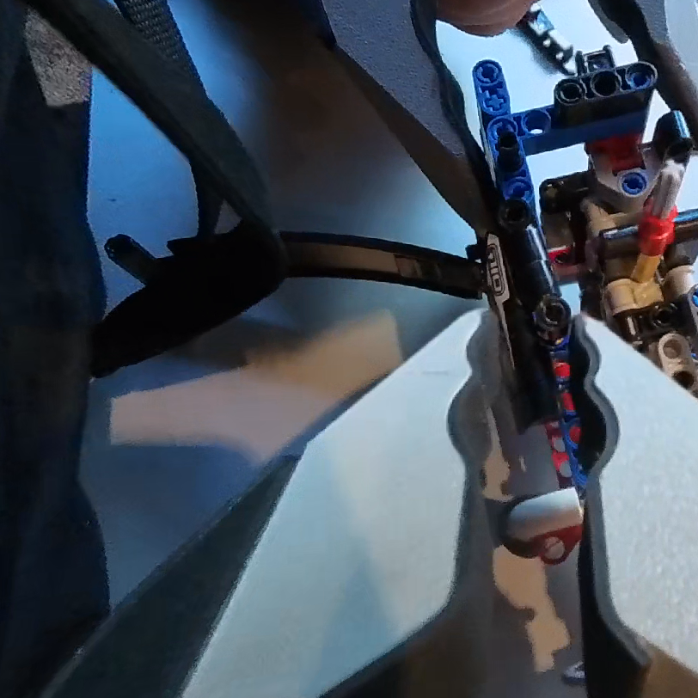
What is the distance between the camera and the black-and-blue beam at [536, 342]?
=> 14.8 centimetres.
Tell me if the spot at [339, 127] is nearer to the camera than 20 centimetres. Yes or no?
=> No.
Say which is nearer to the lens: the spot at [242, 415] or the spot at [468, 357].
=> The spot at [468, 357].
Next: the spot at [151, 60] or the spot at [676, 530], which is closer to the camera?
=> The spot at [676, 530].
What's the distance to the spot at [449, 491] from the camera position?
=> 8.8 centimetres.
Let me know the depth of the spot at [558, 645].
=> 20.5 centimetres.
